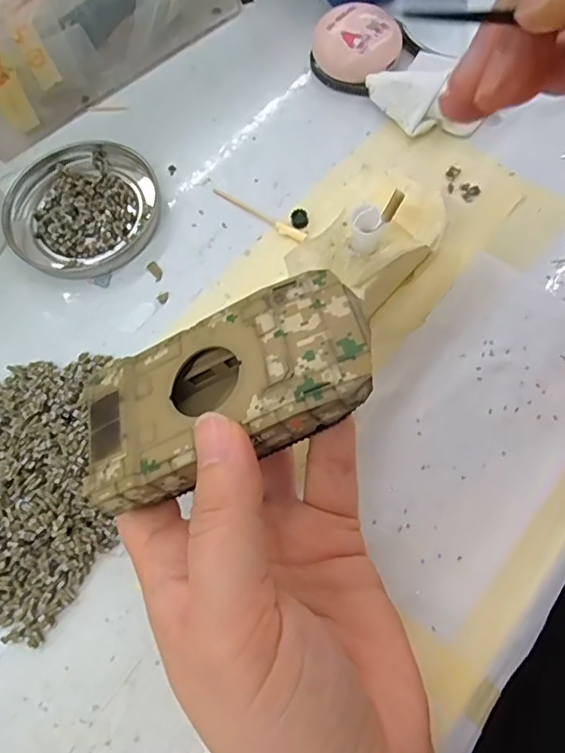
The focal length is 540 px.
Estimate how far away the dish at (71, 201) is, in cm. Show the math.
Edge pixels: (2, 210), (160, 210)
Physical span: about 8.3 cm
Span in pixels = 160 - 2 = 158 px
Depth = focal length * physical span / span in pixels = 540 * 8.3 / 158 = 28.4 cm
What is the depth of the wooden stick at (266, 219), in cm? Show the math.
Edge pixels: (214, 193), (305, 240)
Physical span: about 5.3 cm
Span in pixels = sqrt((305 - 214)^2 + (240 - 193)^2) = 102 px
Depth = focal length * physical span / span in pixels = 540 * 5.3 / 102 = 28.1 cm
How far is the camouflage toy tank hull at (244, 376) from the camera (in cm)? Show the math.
Edge pixels: (89, 452), (369, 325)
Physical span: about 9.9 cm
Span in pixels = sqrt((369 - 89)^2 + (452 - 325)^2) = 307 px
Depth = focal length * physical span / span in pixels = 540 * 9.9 / 307 = 17.4 cm
